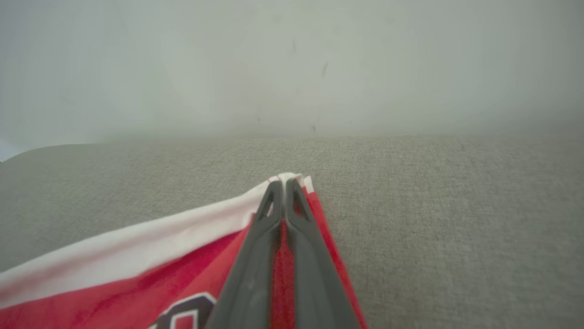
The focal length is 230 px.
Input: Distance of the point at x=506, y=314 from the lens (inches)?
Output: Roughly 2.9 inches.
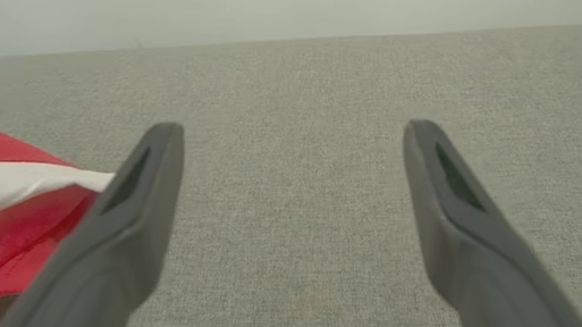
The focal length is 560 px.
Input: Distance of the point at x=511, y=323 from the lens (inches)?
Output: Roughly 2.7 inches.
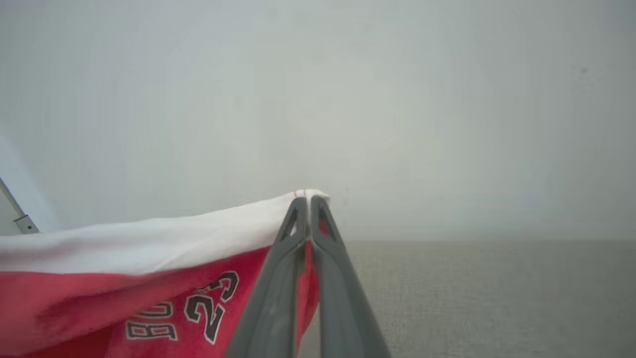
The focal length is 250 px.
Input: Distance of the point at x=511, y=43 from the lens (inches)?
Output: Roughly 12.6 inches.
